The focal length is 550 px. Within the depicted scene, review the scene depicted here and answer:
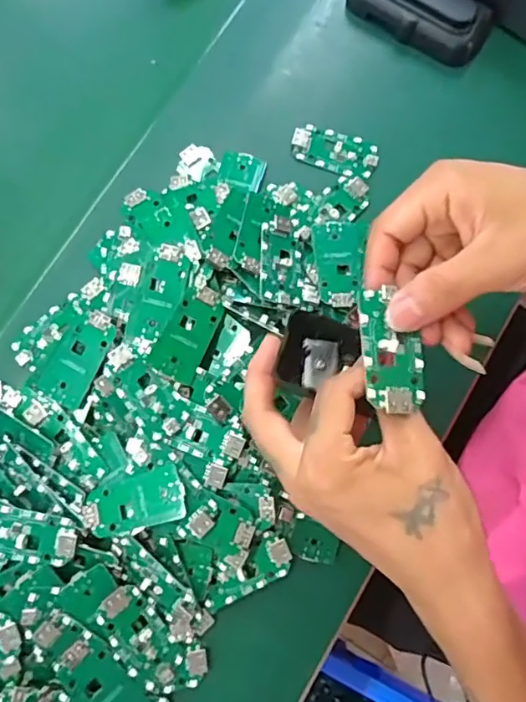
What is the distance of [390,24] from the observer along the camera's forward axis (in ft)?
1.38

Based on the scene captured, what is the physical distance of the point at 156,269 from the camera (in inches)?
13.96

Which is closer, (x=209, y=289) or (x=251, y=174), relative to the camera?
(x=209, y=289)

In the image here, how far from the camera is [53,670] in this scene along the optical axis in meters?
0.33

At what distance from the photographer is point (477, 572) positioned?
0.24 meters

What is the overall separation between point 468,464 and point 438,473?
9.78 inches

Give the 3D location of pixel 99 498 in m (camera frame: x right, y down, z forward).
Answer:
(-0.102, 0.090, 0.341)

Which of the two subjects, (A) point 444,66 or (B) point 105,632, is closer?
(B) point 105,632

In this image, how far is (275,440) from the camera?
0.912 ft

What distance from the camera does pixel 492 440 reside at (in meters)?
0.47

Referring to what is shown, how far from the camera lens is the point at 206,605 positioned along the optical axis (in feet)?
1.15

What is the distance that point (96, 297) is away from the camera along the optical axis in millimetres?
362

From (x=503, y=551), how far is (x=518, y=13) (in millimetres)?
404

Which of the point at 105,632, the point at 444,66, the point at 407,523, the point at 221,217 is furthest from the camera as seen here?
the point at 444,66

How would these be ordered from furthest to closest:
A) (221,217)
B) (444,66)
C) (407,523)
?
(444,66)
(221,217)
(407,523)

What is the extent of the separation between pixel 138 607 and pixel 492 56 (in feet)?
1.54

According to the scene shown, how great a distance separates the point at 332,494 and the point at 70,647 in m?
0.20

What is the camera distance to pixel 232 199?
38.2 centimetres

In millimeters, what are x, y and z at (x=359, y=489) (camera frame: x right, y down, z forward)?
(42, 61, 245)

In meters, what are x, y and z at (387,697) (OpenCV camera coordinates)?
(0.126, 0.353, 0.576)

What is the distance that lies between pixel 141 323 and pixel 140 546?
0.14m

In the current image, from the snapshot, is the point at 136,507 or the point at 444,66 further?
the point at 444,66

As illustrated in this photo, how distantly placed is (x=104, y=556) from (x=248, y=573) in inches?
3.57
